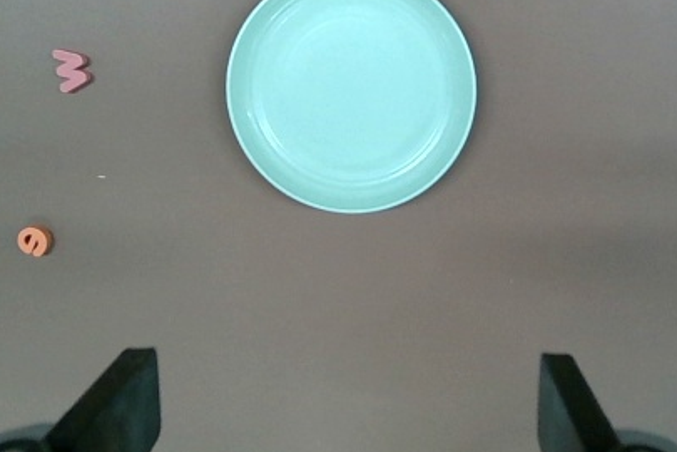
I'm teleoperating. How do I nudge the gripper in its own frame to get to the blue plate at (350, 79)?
left by 0.9 in, up by 2.3 in and forward by 14.9 in
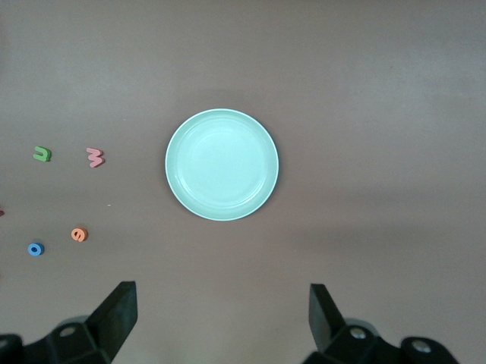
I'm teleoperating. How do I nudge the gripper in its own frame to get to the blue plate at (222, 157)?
left by 1.1 in, up by 2.5 in and forward by 14.9 in
